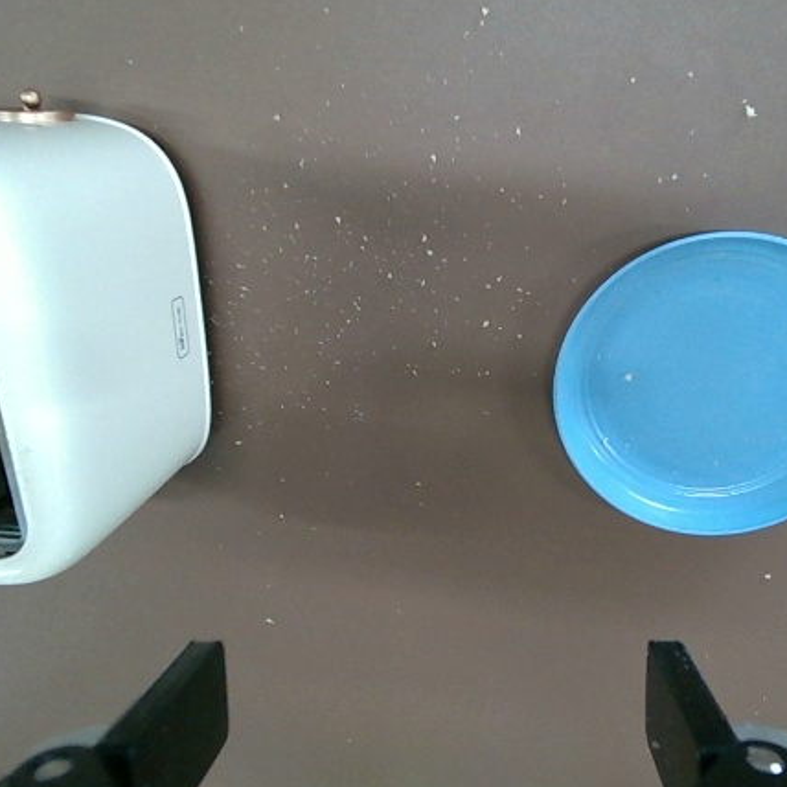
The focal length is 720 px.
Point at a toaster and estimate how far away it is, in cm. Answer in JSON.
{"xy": [50, 355], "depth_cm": 31.9}
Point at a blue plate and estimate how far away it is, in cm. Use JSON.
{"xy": [725, 364], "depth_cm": 43.9}
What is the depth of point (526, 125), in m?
0.41
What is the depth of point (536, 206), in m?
0.42
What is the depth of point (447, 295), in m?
0.45
